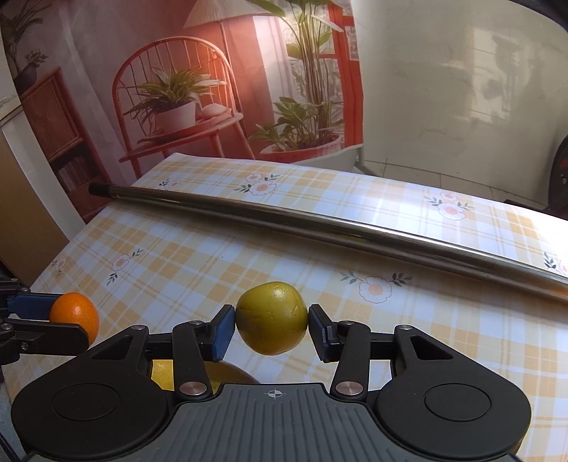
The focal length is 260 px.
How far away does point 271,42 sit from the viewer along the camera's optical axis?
0.69m

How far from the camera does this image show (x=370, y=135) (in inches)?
45.93

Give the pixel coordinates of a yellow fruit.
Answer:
[163, 377]

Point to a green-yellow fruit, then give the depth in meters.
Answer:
(272, 320), 0.132 meters

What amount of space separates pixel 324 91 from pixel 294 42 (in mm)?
223

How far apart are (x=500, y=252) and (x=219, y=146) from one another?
0.88 metres

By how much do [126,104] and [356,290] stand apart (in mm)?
876

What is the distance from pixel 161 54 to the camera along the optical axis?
2.005 ft

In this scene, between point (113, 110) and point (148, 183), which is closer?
point (148, 183)

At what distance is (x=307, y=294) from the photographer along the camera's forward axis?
0.791ft

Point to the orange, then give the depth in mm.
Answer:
(76,313), 119 mm

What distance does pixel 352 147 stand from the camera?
3.446ft

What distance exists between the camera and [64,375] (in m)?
0.05

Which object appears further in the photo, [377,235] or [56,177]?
[56,177]

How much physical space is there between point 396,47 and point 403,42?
0.143ft

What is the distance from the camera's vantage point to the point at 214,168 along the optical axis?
0.47m

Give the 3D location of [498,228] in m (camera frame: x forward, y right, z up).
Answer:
(0.241, 0.283, 0.025)

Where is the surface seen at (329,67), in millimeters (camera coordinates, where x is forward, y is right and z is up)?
(787, 211, 660)

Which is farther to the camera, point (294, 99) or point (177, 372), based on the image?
point (294, 99)

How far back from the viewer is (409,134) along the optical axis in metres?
1.07
